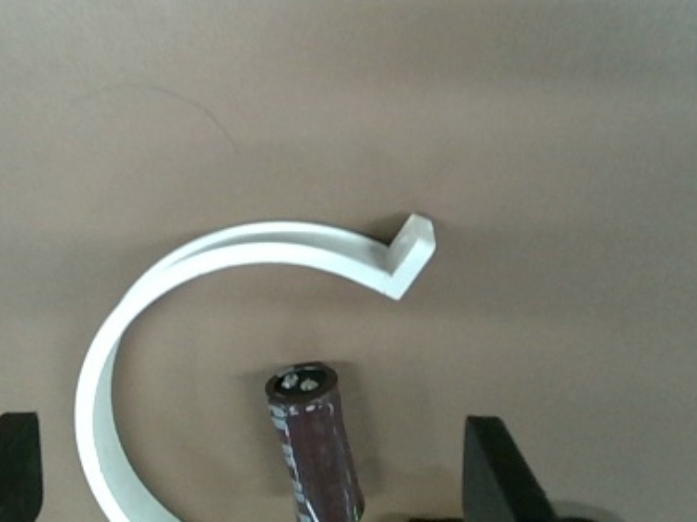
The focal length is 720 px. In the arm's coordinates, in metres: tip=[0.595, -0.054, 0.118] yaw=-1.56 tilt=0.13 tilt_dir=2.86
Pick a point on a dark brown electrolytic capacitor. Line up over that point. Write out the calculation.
Dark brown electrolytic capacitor: at (304, 389)
Going straight down, the gripper lands at: (282, 272)
Error right in the image ≈ 0.009 m
Error up in the image ≈ -0.042 m
Image right, in the arm's axes = (cos(yaw), sin(yaw)) = (cos(-1.56), sin(-1.56)) = (0.011, -1.000)
Image up, in the arm's axes = (-sin(yaw), cos(yaw)) = (1.000, 0.011)
Move = error right * image right + error up * image up = 0.009 * (0.011, -1.000) + (-0.042) * (1.000, 0.011) = (-0.042, -0.009) m
Goal = tip + move = (0.595, -0.054) + (-0.042, -0.009) = (0.553, -0.063) m
Distance to move = sqrt((-0.042)^2 + (-0.009)^2) = 0.043 m
Lined up to begin with (within 0.02 m)? 0.043 >= 0.02, so no
